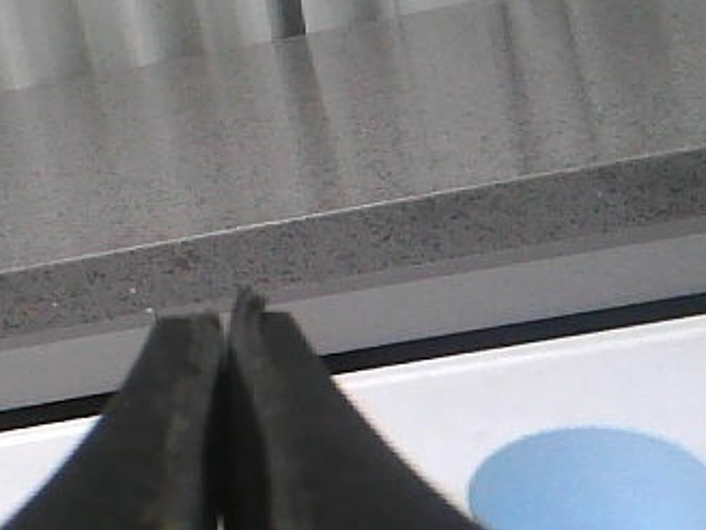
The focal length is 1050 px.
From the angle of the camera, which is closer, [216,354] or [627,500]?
[216,354]

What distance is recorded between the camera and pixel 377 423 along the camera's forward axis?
0.554 meters

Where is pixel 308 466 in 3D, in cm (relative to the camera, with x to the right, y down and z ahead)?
(-0.4, 1.6, 8.7)

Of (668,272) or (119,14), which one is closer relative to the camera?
(668,272)

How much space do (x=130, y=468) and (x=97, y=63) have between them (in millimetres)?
1143

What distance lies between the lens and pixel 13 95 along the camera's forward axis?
1.106m

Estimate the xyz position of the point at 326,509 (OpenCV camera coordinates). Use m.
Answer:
(-0.002, 0.018, 0.080)

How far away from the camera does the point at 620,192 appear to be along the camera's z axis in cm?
57.5

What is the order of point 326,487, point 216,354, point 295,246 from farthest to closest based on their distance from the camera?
1. point 295,246
2. point 216,354
3. point 326,487

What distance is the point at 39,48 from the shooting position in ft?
3.734

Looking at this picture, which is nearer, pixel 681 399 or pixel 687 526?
pixel 687 526

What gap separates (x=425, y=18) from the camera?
3.577 feet

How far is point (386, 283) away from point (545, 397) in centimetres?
10.1

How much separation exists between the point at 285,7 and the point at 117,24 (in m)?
0.189

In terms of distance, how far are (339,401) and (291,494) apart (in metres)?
0.018

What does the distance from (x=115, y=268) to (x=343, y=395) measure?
0.490 meters

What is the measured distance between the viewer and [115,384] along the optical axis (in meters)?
0.608

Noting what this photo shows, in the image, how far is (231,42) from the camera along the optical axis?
1.155 metres

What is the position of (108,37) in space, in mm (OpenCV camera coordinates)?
(-273, -254, 1149)

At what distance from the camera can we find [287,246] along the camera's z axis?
22.68 inches

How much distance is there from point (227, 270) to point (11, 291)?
0.121 meters

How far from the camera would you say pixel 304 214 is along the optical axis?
22.61 inches

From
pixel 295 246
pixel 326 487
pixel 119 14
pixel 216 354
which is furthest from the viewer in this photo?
pixel 119 14
